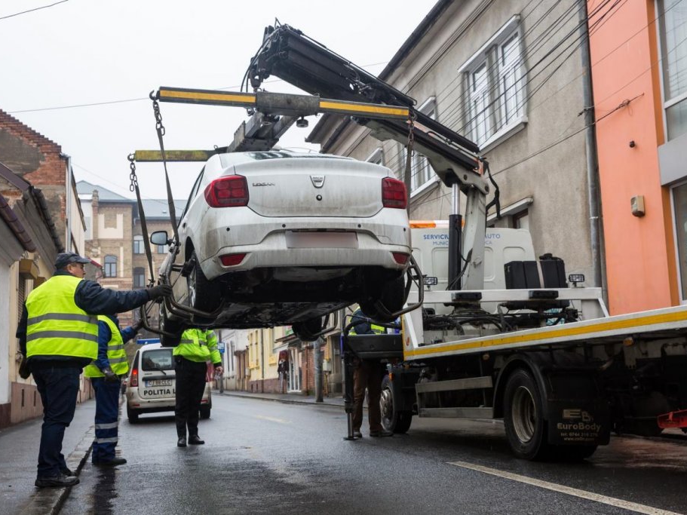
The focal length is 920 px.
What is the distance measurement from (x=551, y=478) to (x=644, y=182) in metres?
8.08

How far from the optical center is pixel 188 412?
11.7m

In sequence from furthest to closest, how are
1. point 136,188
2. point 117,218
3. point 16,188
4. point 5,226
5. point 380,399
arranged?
1. point 117,218
2. point 16,188
3. point 5,226
4. point 380,399
5. point 136,188

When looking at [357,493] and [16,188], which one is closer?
[357,493]

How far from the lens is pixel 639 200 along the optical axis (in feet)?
46.2

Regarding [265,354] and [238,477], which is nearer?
[238,477]

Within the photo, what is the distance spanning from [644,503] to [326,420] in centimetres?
1165

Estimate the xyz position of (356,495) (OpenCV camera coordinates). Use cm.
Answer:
(9, 175, 674)

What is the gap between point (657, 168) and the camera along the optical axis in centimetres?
1371

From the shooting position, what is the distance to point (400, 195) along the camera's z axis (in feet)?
23.2

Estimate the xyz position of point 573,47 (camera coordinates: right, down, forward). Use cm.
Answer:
(405, -371, 1621)

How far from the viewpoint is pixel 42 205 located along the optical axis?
22.9 m

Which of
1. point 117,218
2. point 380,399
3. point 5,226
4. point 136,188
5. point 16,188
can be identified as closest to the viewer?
point 136,188

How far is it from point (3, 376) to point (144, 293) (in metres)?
10.9

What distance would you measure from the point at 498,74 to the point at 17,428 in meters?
11.8

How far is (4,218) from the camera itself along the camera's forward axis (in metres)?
15.0

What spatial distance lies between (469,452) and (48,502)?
14.7ft

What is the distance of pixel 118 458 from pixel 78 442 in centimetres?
262

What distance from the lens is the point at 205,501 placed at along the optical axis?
6.68 meters

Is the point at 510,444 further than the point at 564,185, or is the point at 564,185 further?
the point at 564,185

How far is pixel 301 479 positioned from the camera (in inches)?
309

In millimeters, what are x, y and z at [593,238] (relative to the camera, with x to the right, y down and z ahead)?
(4154, -314, 15311)

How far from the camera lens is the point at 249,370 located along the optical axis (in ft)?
199
